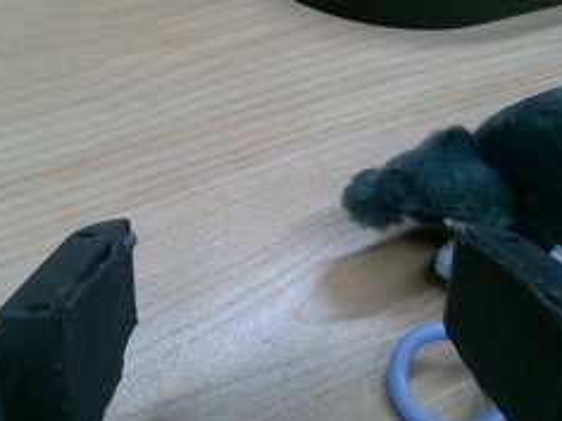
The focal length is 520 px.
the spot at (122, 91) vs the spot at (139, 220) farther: the spot at (122, 91)
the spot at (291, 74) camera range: 20.7 centimeters
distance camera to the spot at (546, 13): 26.3 centimeters
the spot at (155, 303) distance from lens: 13.4 centimeters
